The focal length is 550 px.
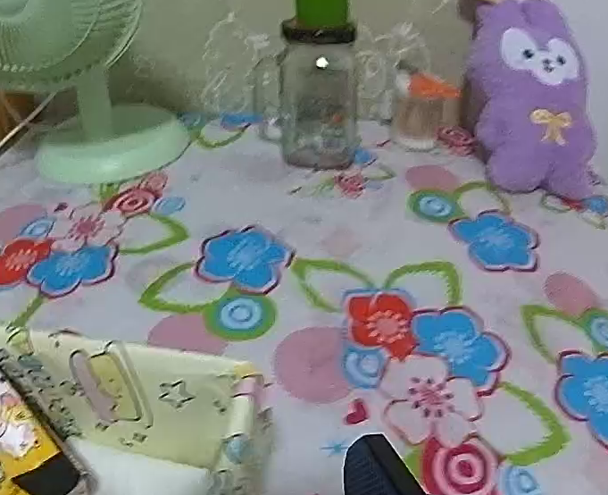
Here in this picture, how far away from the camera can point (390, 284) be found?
1.349 feet

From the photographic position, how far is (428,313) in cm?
38.6

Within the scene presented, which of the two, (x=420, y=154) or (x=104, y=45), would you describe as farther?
(x=420, y=154)

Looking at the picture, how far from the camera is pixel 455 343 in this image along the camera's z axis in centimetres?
36.4

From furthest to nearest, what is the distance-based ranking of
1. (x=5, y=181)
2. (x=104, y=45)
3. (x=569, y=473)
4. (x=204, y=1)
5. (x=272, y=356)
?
(x=204, y=1) > (x=5, y=181) > (x=104, y=45) > (x=272, y=356) > (x=569, y=473)

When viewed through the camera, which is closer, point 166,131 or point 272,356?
point 272,356

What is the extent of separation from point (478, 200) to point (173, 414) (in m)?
0.388

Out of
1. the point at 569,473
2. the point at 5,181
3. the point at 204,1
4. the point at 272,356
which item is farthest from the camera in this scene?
the point at 204,1

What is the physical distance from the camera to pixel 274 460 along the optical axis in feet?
0.932

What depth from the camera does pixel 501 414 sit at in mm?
316

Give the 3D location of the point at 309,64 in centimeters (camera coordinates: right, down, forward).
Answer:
(1.1, -16.6, 48.7)

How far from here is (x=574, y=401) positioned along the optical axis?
32.4 centimetres

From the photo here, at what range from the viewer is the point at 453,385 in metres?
0.333

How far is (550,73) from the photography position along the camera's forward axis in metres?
0.507

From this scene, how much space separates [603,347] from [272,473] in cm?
26.3

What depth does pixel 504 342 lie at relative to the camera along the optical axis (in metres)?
0.366

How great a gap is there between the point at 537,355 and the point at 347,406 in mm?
146

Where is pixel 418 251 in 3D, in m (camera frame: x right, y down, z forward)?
(0.094, 0.002, 0.446)

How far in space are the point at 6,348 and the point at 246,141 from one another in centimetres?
42.4

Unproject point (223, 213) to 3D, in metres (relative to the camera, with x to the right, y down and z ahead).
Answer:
(-0.070, -0.029, 0.480)

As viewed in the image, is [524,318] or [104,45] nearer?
[524,318]

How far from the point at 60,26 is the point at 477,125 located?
414mm
